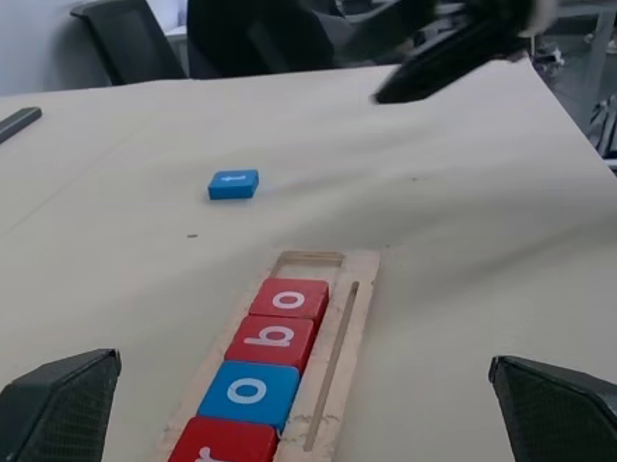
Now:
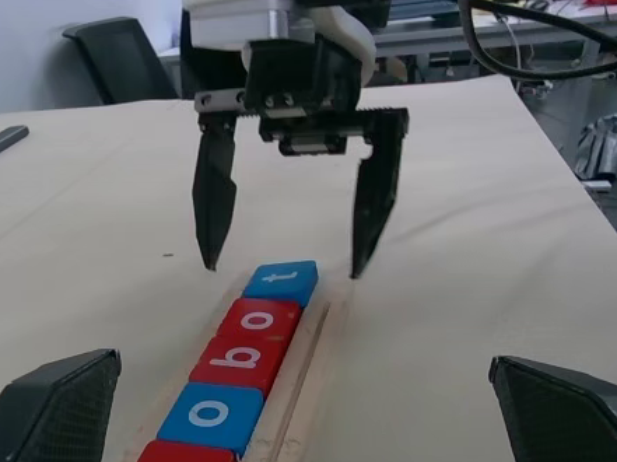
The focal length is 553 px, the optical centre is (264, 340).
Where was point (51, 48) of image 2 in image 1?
[58, 27]
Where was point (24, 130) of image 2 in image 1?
[37, 112]
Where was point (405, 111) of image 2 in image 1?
moved
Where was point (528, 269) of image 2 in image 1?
[553, 248]
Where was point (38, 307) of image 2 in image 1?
[66, 288]
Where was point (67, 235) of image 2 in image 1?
[89, 217]
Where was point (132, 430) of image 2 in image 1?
[170, 408]
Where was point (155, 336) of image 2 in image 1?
[186, 316]
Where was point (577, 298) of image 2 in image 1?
[604, 277]
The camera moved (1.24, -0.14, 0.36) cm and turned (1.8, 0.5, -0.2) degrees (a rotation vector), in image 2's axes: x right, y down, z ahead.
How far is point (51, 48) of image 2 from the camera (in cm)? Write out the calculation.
Same point in image 1: (58, 27)
Lens distortion: too large to triangulate
Estimated depth ≈ 101.0 cm
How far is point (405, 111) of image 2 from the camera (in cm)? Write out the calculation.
Same point in image 1: it moved, so can't triangulate
Estimated depth ≈ 25.2 cm
